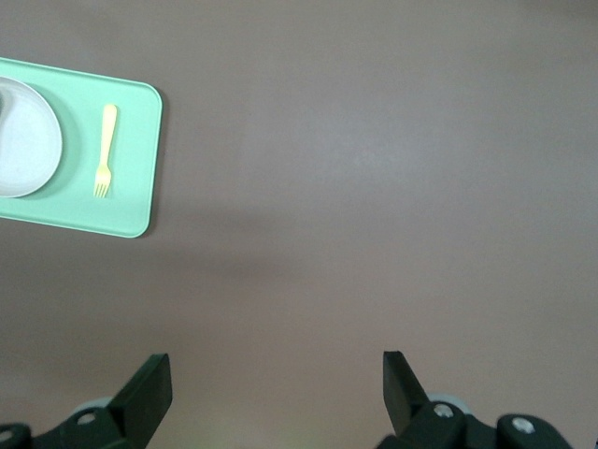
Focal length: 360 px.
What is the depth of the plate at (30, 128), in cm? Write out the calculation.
Physical size ≈ 17.4 cm
Edge pixels: (31, 87), (31, 192)
Size in pixels = 192 − 87 = 105 px
Depth = focal length × physical size ÷ size in pixels = 360 × 17.4 ÷ 105 = 59.7 cm
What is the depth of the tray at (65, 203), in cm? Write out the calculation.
Physical size ≈ 26.6 cm
Edge pixels: (60, 226), (85, 73)
Size in pixels = √((85 − 60)² + (226 − 73)²) = 155 px
Depth = focal length × physical size ÷ size in pixels = 360 × 26.6 ÷ 155 = 61.8 cm
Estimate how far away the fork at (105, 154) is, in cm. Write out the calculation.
Physical size ≈ 16.2 cm
Edge pixels: (100, 197), (112, 103)
Size in pixels = √((112 − 100)² + (197 − 103)²) = 95 px
Depth = focal length × physical size ÷ size in pixels = 360 × 16.2 ÷ 95 = 61.4 cm
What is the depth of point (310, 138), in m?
0.624
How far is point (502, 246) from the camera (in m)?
0.654
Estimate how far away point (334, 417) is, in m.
0.698
